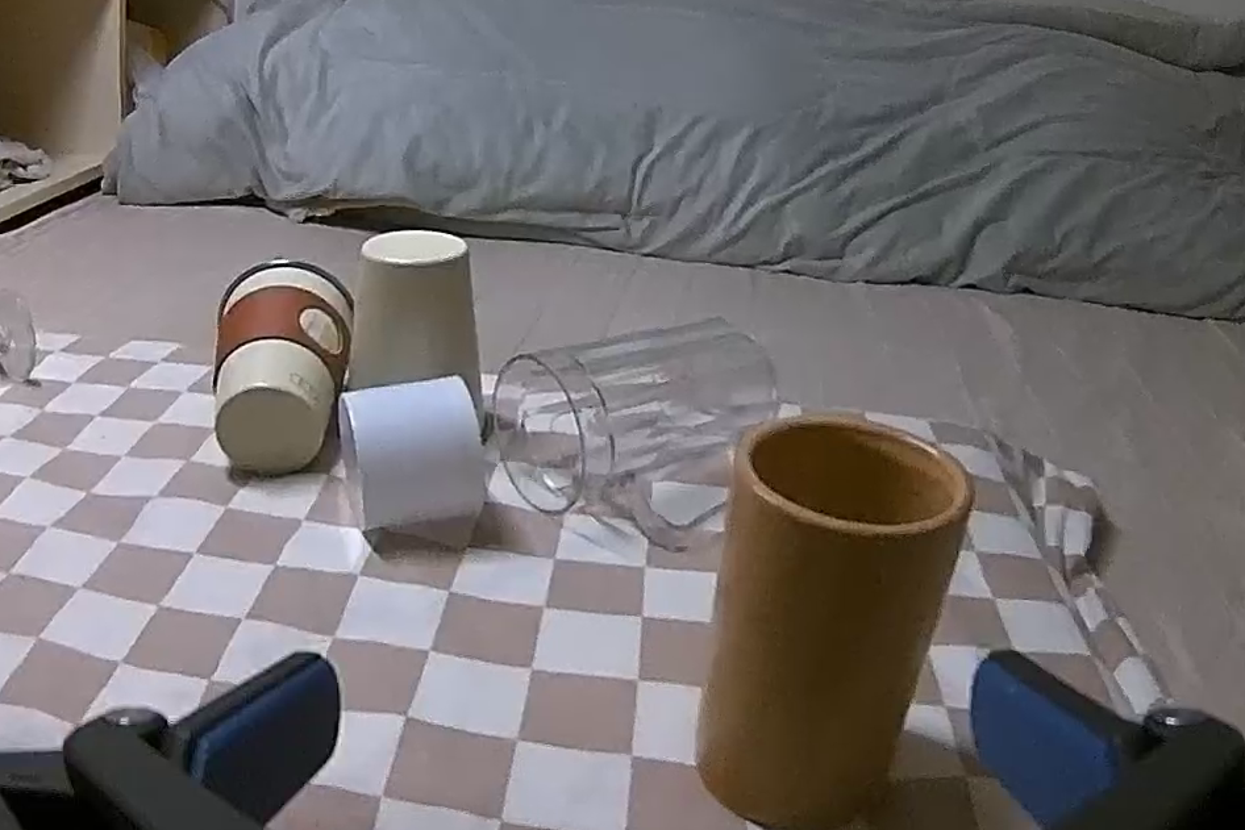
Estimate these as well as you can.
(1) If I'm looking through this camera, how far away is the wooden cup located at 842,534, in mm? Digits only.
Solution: 250
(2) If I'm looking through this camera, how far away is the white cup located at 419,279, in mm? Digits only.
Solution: 465
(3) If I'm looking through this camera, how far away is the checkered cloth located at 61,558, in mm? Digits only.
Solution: 374
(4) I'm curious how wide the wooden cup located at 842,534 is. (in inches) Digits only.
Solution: 2.5
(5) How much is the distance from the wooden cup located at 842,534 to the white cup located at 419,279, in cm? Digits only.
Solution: 28.8
